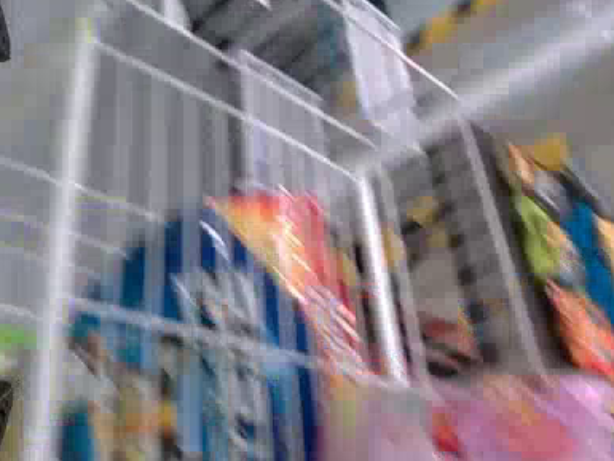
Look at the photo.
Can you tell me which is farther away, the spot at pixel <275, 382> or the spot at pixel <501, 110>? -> the spot at pixel <501, 110>
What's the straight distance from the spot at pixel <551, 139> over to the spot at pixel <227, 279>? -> around 1.387 m
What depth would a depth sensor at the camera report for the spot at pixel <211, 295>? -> around 0.413 m
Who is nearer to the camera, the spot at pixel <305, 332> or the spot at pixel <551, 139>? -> the spot at pixel <305, 332>
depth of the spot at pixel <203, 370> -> around 0.394 m
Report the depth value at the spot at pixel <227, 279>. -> around 0.419 m
